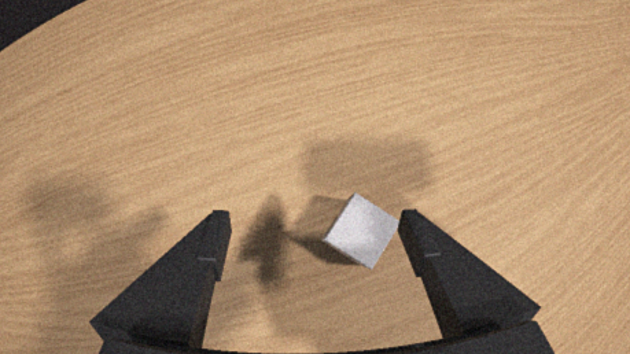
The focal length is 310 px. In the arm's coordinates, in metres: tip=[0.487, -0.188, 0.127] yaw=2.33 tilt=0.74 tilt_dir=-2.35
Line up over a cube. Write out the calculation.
Cube: pixel (361, 231)
Where the gripper would land if lowered vertically: (310, 229)
Error right in the image: about 0.027 m
Error up in the image: about -0.002 m
Image right, in the arm's axes = (cos(yaw), sin(yaw)) = (cos(2.33), sin(2.33)) = (-0.688, 0.725)
Image up, in the arm's axes = (-sin(yaw), cos(yaw)) = (-0.725, -0.688)
Move = error right * image right + error up * image up = 0.027 * (-0.688, 0.725) + (-0.002) * (-0.725, -0.688) = (-0.017, 0.021) m
Target = tip + move = (0.487, -0.188) + (-0.017, 0.021) = (0.470, -0.167) m
Length of the move = sqrt((-0.017)^2 + 0.021^2) = 0.027 m
Lined up already (within 0.02 m)? 0.027 >= 0.02, so no
